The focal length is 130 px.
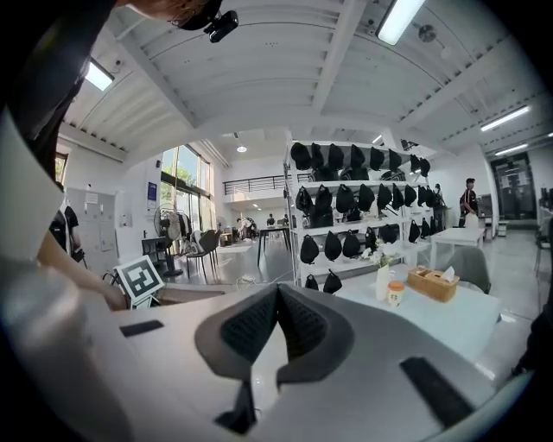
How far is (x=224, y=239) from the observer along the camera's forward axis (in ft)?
17.56

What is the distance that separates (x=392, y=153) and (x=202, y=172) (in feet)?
22.93

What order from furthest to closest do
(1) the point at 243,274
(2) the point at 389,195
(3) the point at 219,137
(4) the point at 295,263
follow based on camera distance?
(3) the point at 219,137 > (1) the point at 243,274 > (4) the point at 295,263 > (2) the point at 389,195

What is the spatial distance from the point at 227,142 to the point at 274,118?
15.921 feet

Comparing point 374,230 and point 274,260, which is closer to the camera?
point 374,230

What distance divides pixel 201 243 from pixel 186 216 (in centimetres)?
254.5

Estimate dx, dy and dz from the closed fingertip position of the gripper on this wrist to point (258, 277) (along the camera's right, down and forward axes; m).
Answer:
(-0.317, 0.854, 1.887)

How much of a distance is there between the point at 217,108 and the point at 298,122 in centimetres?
129.7

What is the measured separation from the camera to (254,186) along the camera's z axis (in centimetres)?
643.0

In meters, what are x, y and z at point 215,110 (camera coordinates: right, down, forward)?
(-0.999, -1.758, 1.570)

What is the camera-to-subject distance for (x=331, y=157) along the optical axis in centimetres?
110.0

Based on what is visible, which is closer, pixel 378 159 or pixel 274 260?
pixel 378 159

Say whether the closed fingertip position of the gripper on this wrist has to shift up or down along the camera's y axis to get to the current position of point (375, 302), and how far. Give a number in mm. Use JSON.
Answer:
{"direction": "down", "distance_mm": 386}

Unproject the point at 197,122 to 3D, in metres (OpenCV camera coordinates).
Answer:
(-1.377, -1.680, 1.680)

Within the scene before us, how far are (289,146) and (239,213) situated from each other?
5.64 meters

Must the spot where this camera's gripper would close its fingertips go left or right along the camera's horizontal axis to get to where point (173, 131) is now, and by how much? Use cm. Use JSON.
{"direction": "left", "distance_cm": 187.0}

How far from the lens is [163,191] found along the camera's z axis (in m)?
3.36

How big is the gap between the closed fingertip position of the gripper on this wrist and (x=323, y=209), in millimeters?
1077

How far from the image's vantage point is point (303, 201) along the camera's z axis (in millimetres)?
1104

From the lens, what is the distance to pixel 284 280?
1.80m

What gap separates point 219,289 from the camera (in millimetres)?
1753

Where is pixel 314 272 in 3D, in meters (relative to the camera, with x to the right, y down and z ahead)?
(0.329, 0.468, 1.127)

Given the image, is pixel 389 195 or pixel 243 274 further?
pixel 243 274

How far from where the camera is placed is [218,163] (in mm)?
6258

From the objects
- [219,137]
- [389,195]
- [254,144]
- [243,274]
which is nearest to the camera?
[389,195]

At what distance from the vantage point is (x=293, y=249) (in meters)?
1.73

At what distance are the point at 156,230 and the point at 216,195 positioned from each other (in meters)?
3.65
